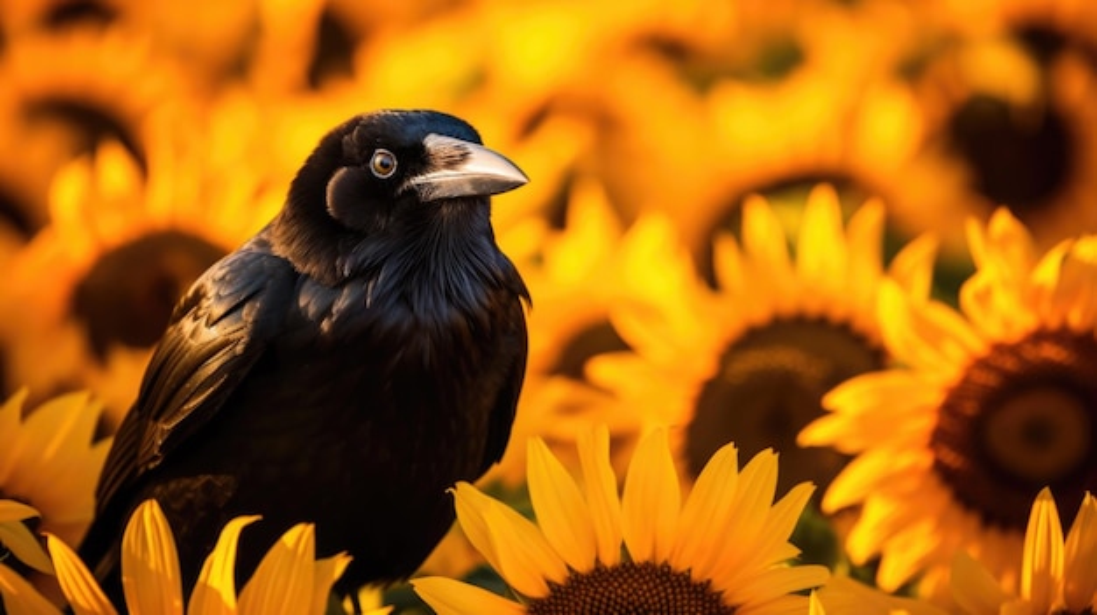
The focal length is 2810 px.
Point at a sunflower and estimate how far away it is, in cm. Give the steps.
Pixel: (759, 333)
Edges: (636, 421), (931, 242)
Size in pixels = sqrt((931 - 636)^2 + (421 - 242)^2) = 345 px
True size ≈ 19.0 cm
Distance from the camera = focal length * true size / size in pixels = 2810 * 19.0 / 345 = 154.8 cm
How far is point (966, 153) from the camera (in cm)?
165.4
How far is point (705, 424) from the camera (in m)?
1.548
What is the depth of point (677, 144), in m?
1.668
